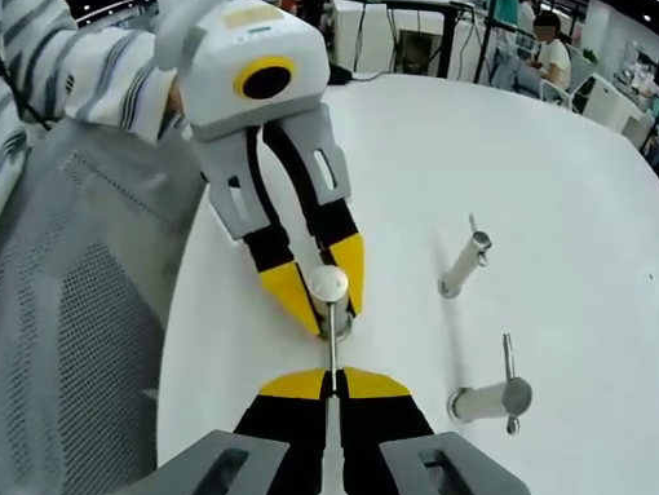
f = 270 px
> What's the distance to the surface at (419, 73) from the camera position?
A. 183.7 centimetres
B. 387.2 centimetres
A
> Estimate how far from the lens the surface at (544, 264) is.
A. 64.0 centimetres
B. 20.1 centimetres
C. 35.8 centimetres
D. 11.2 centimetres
B
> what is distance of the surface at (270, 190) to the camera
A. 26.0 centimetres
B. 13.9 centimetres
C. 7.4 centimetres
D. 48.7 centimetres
A
